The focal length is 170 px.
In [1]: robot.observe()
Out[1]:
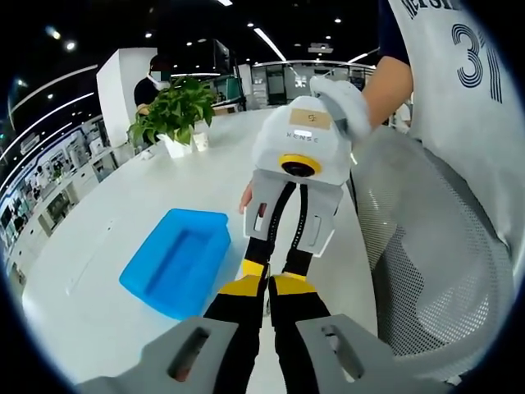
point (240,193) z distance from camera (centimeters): 39.2
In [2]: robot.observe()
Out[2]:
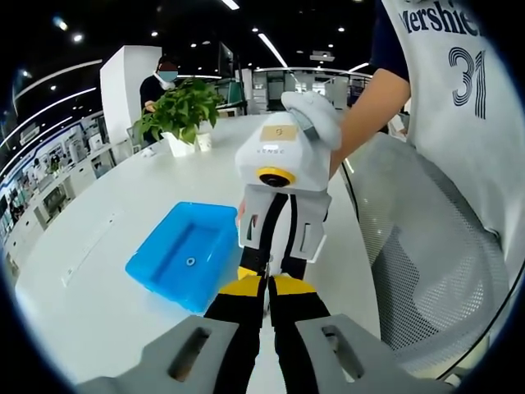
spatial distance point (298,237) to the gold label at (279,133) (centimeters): 9.2
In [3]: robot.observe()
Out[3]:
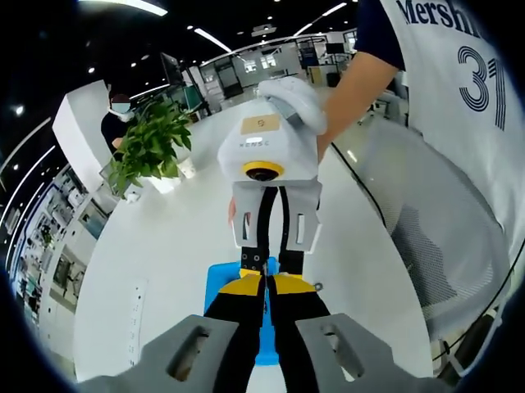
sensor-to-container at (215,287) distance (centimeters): 26.2
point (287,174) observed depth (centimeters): 12.1
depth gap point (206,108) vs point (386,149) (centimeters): 127.0
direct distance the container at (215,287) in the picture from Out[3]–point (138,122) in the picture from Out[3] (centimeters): 60.0
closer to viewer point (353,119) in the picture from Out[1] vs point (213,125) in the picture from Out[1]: point (353,119) in the picture from Out[1]
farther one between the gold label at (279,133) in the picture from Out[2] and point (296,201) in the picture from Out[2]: point (296,201) in the picture from Out[2]
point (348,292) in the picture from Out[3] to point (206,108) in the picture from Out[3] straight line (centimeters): 188.7
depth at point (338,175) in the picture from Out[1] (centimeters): 11.3
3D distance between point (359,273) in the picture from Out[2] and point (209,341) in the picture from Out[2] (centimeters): 23.3
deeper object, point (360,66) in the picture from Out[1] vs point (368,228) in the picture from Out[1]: point (360,66) in the picture from Out[1]
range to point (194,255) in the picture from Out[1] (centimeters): 25.4
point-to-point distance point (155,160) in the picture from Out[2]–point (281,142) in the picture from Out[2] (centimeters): 80.7
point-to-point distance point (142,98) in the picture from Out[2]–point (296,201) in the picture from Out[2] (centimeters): 166.6
